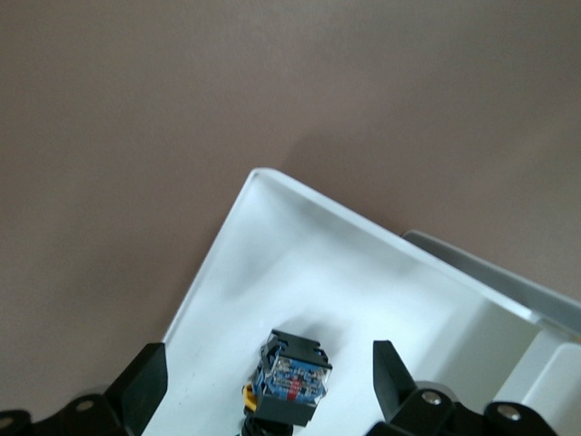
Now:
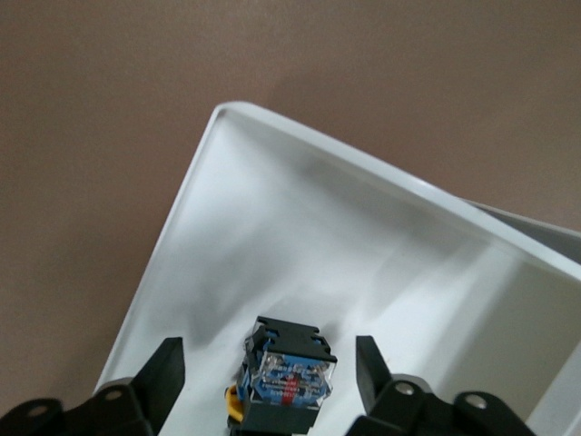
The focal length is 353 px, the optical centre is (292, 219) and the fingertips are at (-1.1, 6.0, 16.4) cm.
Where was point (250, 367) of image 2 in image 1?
[264, 368]
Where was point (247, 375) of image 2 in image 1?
[261, 375]
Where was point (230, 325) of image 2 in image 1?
[249, 335]
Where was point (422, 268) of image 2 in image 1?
[407, 299]
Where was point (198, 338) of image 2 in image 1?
[223, 344]
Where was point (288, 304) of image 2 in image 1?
[296, 321]
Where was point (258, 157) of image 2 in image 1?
[280, 207]
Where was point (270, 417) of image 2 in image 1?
[277, 409]
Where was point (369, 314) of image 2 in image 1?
[362, 334]
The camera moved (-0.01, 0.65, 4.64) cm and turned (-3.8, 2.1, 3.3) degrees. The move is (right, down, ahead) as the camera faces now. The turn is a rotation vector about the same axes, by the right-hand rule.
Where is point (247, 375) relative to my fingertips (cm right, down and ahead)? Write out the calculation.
Same point in image 1: (261, 375)
Lens distortion: small
Corrected for the turn = (261, 375) rotated by (3.8, -2.1, -3.3) degrees = (257, 350)
Parallax in y = 350 - 375 = -25 px
Pixels from centre = 350 - 219 = 131 px
Depth = (focal length * move down - pixels from centre * move ahead) / parallax = (353 * 0.65 - 131 * 4.64) / (-25) = (229.45 - 607.84) / (-25) = -378.39 / (-25) = 15.1 cm
Right of the camera = (x - centre x) * depth / focal length = (247 - 292) * 15.1 / 353 = -1.9 cm
Down from the camera = (y - centre y) * depth / focal length = (375 - 219) * 15.1 / 353 = 6.7 cm
From the fingertips = (right, down, depth) - fingertips = (-1.9, 6.7, 15.1) - (-1.1, 6.0, 16.4) = (-0.8, 0.7, -1.3) cm
Between the fingers? yes
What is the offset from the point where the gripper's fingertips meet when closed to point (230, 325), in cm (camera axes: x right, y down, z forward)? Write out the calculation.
Same point in image 1: (249, 335)
Lens distortion: small
Corrected for the turn = (249, 335) rotated by (3.8, -2.1, -3.3) degrees = (243, 313)
Parallax in x = 243 - 230 = 13 px
Pixels from centre = 243 - 292 = -49 px
Depth = (focal length * move right - pixels from centre * move ahead) / parallax = (353 * (-0.01) - (-49) * 4.64) / 13 = (-3.53 - (-227.36)) / 13 = 223.83 / 13 = 17.2 cm
Right of the camera = (x - centre x) * depth / focal length = (230 - 292) * 17.2 / 353 = -3.0 cm
Down from the camera = (y - centre y) * depth / focal length = (325 - 219) * 17.2 / 353 = 5.2 cm
From the fingertips = (right, down, depth) - fingertips = (-3.0, 5.2, 17.2) - (-1.1, 6.0, 16.4) = (-1.9, -0.8, 0.8) cm
Between the fingers? maybe
